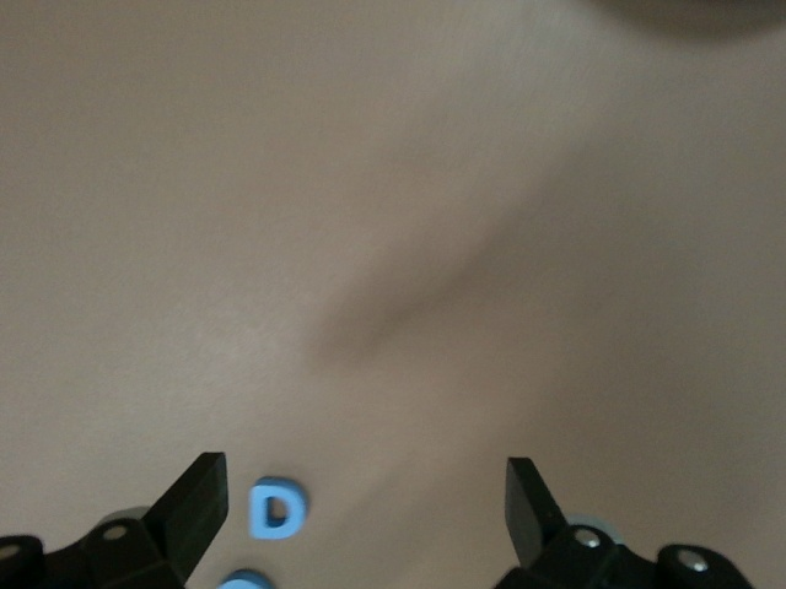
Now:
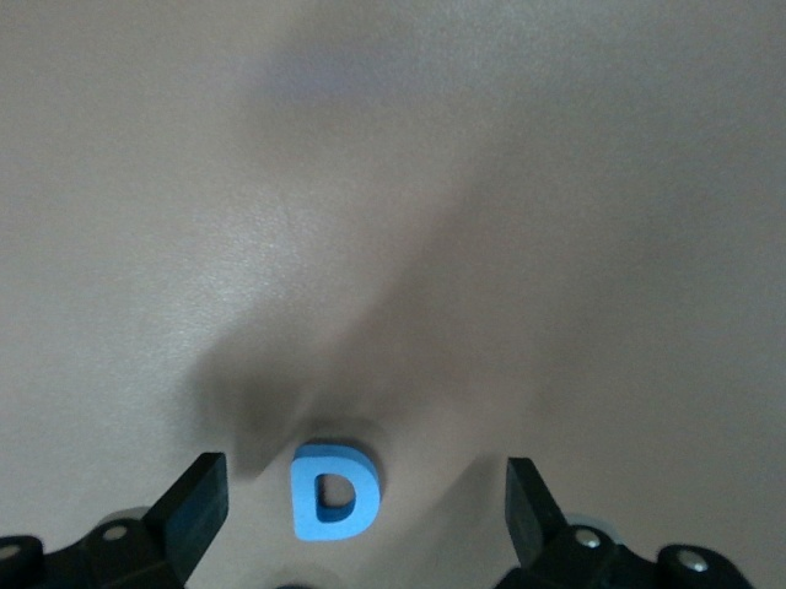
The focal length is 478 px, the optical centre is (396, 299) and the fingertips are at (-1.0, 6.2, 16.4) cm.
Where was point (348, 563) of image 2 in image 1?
[283, 555]
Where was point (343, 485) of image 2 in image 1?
[283, 505]
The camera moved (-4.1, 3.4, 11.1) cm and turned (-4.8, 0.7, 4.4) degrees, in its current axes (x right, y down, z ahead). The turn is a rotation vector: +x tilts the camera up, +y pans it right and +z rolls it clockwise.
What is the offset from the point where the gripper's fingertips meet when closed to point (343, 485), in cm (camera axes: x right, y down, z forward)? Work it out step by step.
Match in image 1: (283, 505)
Lens distortion: too large to triangulate
Estimated depth ~ 16.0 cm
Right of the camera = (x - centre x) * depth / focal length = (343 - 396) * 16.0 / 478 = -1.8 cm
Down from the camera = (y - centre y) * depth / focal length = (485 - 299) * 16.0 / 478 = 6.2 cm
Offset = (right, down, depth) - fingertips = (-1.8, 6.2, 16.0) - (-1.0, 6.2, 16.4) = (-0.8, 0.0, -0.4) cm
Between the fingers? yes
